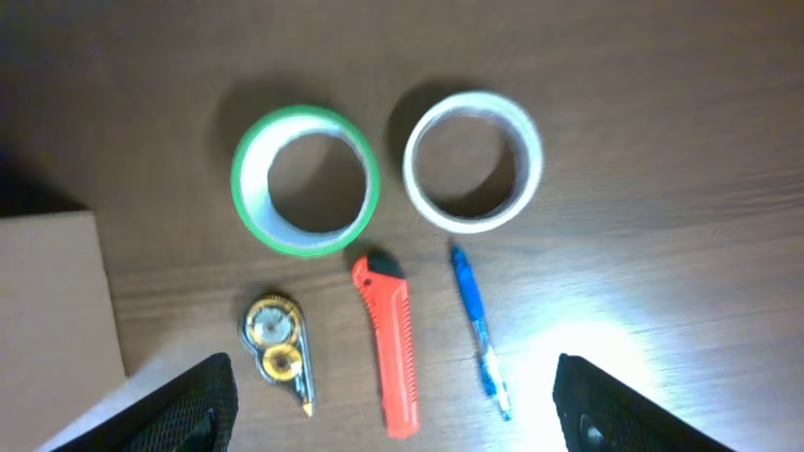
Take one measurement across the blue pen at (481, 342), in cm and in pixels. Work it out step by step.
Real span: about 14.6 cm
Edges: (453, 242), (504, 419)
Apparent span = sqrt((504 - 453)^2 + (419 - 242)^2) = 184 px
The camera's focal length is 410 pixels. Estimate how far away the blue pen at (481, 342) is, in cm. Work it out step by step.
Distance = focal length * real span / apparent span = 410 * 14.6 / 184 = 32.5 cm
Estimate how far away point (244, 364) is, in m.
0.311
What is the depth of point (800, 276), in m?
0.308
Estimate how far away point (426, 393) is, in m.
0.315
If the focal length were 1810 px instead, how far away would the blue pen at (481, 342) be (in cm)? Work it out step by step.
Distance = focal length * real span / apparent span = 1810 * 14.6 / 184 = 143.6 cm
